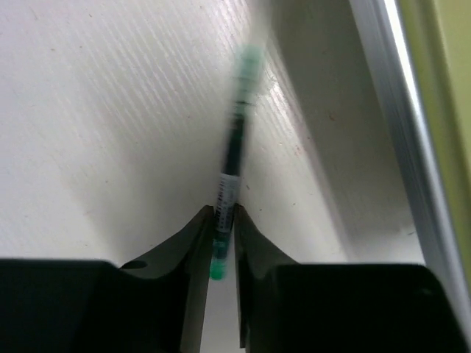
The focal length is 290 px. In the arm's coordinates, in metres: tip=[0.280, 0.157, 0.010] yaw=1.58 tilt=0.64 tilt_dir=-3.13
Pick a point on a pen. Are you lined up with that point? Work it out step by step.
Pen: at (229, 184)
Spot straight below the gripper: (223, 212)
Error right in the image ≈ 0.003 m
Error up in the image ≈ 0.017 m
Image right, in the arm's axes = (cos(yaw), sin(yaw)) = (cos(1.58), sin(1.58)) = (-0.009, 1.000)
Image up, in the arm's axes = (-sin(yaw), cos(yaw)) = (-1.000, -0.009)
Move = error right × image right + error up × image up = 0.003 × (-0.009, 1.000) + 0.017 × (-1.000, -0.009) = (-0.017, 0.003) m
New position = tip + move = (0.280, 0.157) + (-0.017, 0.003) = (0.263, 0.160) m
Distance to move = √((-0.017)² + 0.003²) = 0.017 m
Lined up (within 0.02 m)? 0.017 < 0.02, so yes
